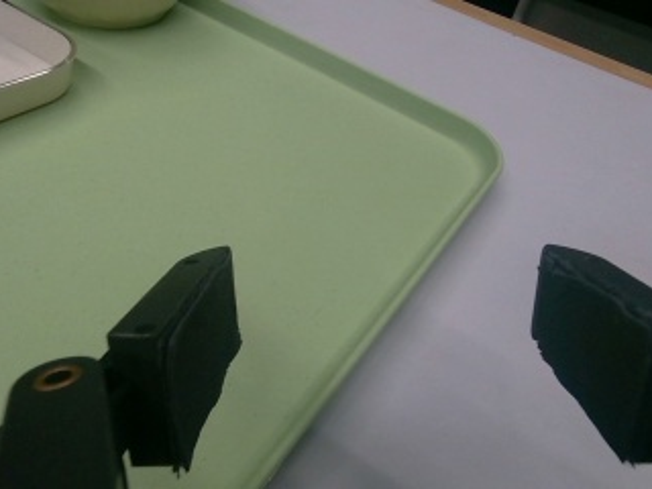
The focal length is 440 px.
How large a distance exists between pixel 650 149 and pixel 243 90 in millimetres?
266

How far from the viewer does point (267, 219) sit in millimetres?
195

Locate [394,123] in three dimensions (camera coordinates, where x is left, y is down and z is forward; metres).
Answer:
(-0.040, -0.071, 0.256)

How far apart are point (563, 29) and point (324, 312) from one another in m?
1.589

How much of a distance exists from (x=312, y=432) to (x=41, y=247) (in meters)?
0.120

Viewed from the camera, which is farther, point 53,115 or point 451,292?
point 53,115

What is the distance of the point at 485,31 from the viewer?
36.8 cm

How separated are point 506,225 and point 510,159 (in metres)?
0.057

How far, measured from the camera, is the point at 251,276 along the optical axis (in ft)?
0.573

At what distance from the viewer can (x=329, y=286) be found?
0.177 metres

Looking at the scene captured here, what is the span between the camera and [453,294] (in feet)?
0.604

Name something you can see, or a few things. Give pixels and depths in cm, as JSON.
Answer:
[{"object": "tray", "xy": [223, 184], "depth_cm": 20.5}]

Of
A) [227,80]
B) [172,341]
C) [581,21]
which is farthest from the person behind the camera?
[581,21]

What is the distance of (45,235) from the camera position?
17.2 centimetres

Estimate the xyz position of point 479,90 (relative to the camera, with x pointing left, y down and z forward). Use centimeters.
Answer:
(-10.7, -10.6, 30.1)

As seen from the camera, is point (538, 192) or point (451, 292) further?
point (538, 192)

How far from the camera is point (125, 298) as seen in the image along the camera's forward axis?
160mm

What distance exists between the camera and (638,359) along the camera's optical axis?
2.63 inches
